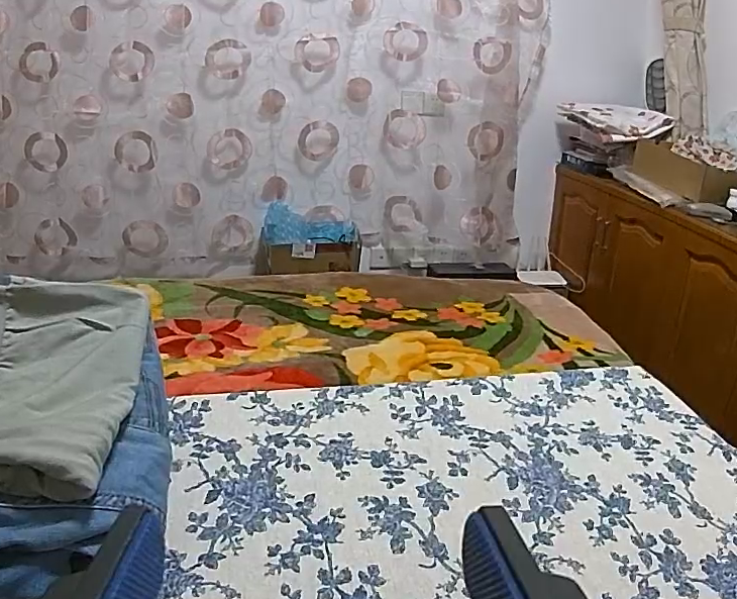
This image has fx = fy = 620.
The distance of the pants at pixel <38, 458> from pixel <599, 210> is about seven feet.
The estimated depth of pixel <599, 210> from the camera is seven feet.
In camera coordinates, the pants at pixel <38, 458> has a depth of one foot.
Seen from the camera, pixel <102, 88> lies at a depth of six feet.
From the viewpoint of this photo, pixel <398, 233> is eight feet away.
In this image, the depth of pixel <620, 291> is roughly seven feet.
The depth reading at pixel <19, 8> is six feet.
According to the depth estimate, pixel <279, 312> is five feet from the camera.
